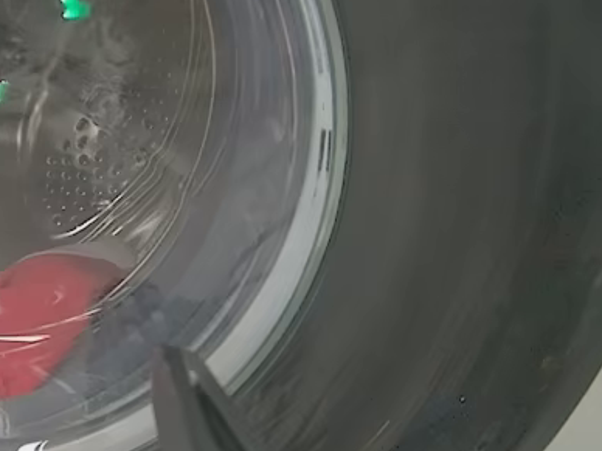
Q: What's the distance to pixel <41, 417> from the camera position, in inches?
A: 13.7
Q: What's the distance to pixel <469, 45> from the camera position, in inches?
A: 11.4
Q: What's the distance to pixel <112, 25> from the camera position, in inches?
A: 13.1
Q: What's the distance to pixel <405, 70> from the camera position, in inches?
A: 12.0
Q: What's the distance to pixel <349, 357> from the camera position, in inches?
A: 13.1
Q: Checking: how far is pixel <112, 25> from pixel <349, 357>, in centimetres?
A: 17.2
